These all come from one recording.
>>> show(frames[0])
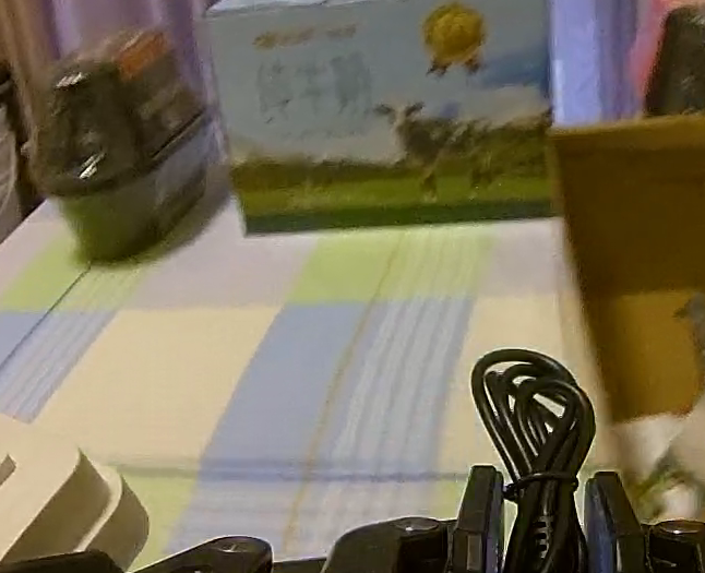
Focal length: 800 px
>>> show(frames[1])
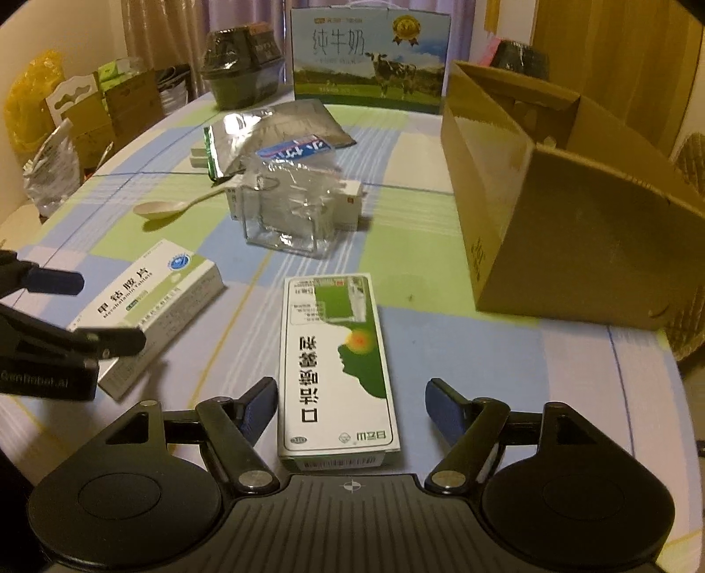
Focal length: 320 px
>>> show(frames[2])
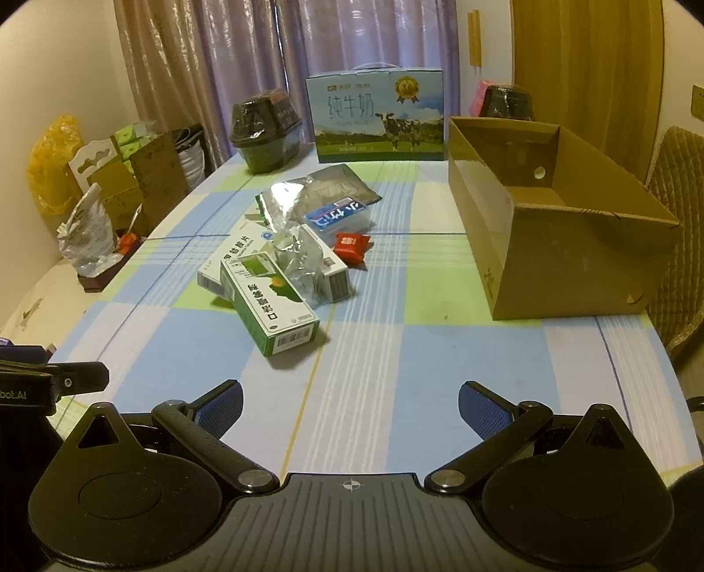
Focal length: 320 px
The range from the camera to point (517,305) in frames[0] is 22.3 inches.
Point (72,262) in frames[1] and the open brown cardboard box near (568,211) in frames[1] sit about 17.7 inches from each other.
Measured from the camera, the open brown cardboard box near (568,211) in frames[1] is 6.1 inches away.
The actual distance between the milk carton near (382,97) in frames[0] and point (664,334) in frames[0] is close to 11.2 inches.
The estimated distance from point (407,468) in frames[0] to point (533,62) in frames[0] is 12.8 inches.
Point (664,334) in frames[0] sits 19.7 inches from the camera.
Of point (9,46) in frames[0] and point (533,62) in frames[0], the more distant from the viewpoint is point (9,46) in frames[0].
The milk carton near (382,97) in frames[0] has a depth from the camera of 24.9 inches.
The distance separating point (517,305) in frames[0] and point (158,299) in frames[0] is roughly 11.4 inches.
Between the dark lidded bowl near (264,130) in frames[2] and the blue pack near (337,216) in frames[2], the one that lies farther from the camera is the dark lidded bowl.
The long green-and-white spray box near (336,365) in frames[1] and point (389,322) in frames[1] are 3.3 inches apart.
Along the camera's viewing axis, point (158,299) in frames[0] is 25.9 inches out.
